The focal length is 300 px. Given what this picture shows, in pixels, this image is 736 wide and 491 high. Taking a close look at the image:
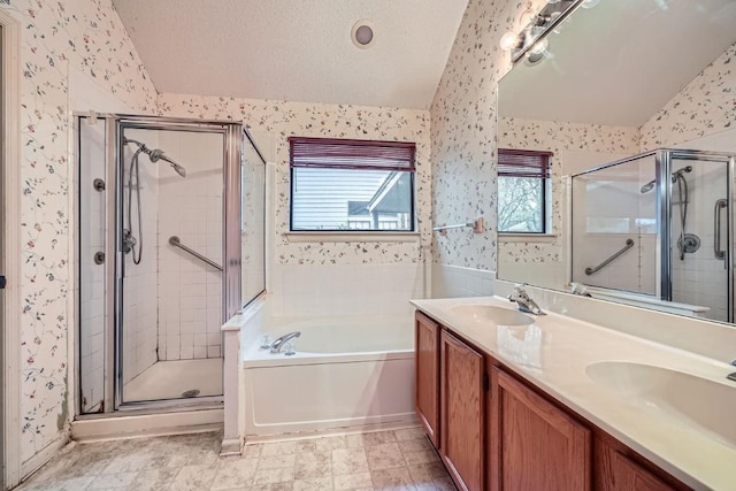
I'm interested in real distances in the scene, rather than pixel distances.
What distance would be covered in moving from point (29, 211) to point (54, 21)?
1.01m

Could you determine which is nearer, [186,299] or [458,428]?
[458,428]

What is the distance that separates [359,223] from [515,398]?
2066mm

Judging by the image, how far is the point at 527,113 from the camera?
160 cm

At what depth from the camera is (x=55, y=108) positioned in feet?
5.13

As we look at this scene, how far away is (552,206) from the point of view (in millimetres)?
1496

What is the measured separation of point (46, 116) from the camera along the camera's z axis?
59.4 inches

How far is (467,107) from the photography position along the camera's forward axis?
2.14 m

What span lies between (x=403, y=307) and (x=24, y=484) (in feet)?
7.86

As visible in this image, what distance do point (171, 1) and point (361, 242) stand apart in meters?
2.12

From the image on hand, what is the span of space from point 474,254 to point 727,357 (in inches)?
52.6

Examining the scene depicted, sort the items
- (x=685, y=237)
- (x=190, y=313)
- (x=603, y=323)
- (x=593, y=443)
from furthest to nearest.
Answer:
(x=190, y=313) → (x=603, y=323) → (x=685, y=237) → (x=593, y=443)

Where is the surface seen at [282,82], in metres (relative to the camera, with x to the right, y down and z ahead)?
(-0.70, -1.33, 2.45)

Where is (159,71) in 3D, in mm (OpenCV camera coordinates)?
(-1614, -1343, 2330)

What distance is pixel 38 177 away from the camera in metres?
1.46

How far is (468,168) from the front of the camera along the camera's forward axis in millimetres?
2139

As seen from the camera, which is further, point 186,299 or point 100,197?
point 186,299

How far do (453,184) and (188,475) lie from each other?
2.38m

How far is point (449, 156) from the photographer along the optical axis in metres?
2.43

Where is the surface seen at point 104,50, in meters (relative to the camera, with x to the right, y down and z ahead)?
(-1.68, -1.24, 1.92)

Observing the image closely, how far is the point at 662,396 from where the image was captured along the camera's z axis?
2.48 feet

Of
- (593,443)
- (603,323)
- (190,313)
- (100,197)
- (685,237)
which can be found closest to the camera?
(593,443)

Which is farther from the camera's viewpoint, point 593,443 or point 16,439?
point 16,439
